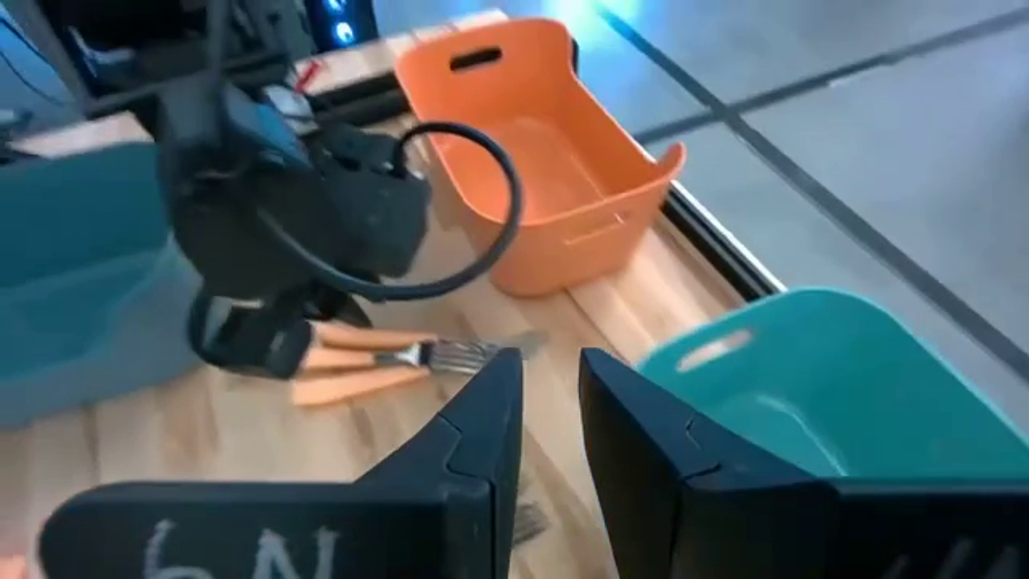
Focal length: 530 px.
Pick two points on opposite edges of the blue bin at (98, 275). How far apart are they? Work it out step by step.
Actual size ≈ 20.9 cm
Opposite edges: (99, 151), (99, 399)
Size in the image = 399 - 151 = 248 px
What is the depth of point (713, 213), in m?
1.68
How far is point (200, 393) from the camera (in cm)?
43.1
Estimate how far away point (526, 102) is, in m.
0.60
